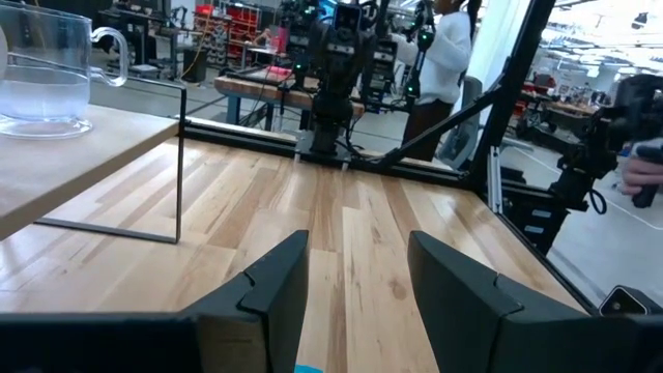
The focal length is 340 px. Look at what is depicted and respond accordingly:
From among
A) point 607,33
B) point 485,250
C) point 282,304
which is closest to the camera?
point 282,304

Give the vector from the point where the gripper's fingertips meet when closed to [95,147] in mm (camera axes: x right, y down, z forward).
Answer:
(-189, -50, 141)

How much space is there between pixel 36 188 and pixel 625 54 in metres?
5.040

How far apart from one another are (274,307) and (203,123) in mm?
827

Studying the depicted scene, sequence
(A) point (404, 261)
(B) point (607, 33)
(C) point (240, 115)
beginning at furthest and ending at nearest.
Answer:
(B) point (607, 33) > (C) point (240, 115) > (A) point (404, 261)

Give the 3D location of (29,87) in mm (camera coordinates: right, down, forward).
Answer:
(-214, -71, 233)

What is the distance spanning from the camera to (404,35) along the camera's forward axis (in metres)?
0.616

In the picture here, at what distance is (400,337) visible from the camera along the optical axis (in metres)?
0.340

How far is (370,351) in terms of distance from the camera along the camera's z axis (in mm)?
317

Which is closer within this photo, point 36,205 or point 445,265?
point 445,265

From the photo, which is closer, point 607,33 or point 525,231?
point 525,231

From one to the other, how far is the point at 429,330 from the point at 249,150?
2.352ft

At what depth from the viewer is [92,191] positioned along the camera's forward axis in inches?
18.37

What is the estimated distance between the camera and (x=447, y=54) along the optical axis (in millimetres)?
2031

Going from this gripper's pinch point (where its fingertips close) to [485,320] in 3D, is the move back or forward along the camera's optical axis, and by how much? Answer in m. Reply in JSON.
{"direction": "back", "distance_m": 0.046}

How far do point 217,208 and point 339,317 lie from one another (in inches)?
9.98

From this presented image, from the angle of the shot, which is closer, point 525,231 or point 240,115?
point 525,231

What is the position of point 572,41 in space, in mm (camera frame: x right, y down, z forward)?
(2867, -1771, 3987)

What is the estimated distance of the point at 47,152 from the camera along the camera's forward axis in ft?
0.744

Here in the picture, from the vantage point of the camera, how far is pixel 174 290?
0.336 m

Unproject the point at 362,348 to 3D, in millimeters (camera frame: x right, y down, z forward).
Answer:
(27, 152, 319)

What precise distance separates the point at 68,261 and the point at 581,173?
39.10 inches

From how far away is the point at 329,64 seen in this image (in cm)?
62.1

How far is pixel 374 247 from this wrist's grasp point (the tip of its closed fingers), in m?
0.385

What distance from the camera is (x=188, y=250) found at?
396 millimetres

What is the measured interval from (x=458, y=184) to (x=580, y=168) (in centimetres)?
30.1

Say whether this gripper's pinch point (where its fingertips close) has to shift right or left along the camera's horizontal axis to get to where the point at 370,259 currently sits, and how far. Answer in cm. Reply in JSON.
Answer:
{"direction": "right", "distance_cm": 3.9}
